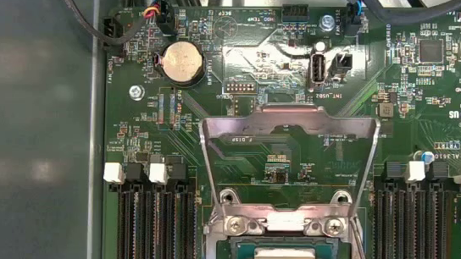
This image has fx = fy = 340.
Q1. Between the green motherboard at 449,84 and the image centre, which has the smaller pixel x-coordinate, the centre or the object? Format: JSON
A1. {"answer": "the centre"}

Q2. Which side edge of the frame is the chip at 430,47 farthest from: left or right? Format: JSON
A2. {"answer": "left"}

